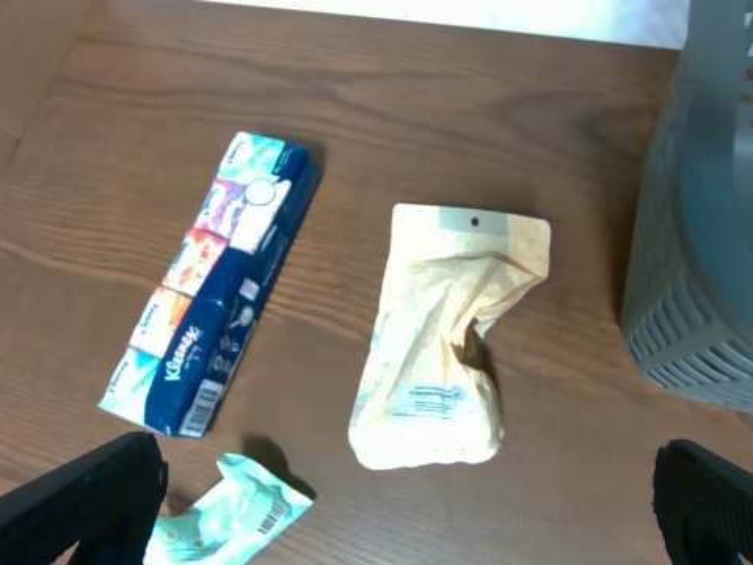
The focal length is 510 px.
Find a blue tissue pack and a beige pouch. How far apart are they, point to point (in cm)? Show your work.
Blue tissue pack: pixel (173, 375), depth ≈ 39.6 cm
Beige pouch: pixel (469, 253), depth ≈ 43.0 cm
Difference in the image plane ≈ 25.5 cm
Depth difference = 43.0 − 39.6 = 3.4 cm
Distance = √(difference in the image plane² + depth difference²) = √(25.5² + 3.4²) = 25.7 cm
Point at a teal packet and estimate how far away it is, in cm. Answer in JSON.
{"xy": [253, 504], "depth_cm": 38.0}
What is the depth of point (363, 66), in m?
0.544
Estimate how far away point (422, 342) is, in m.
0.402
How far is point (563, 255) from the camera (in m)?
0.450
